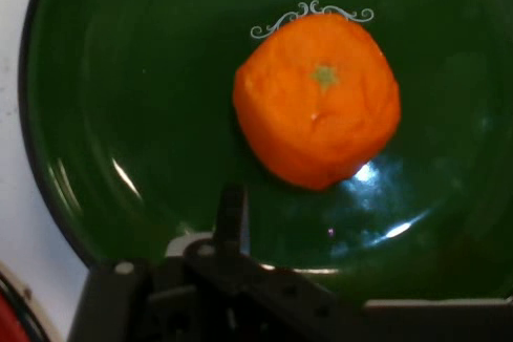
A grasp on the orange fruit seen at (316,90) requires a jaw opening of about 61 millimeters.
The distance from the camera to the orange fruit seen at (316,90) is 220 millimeters.
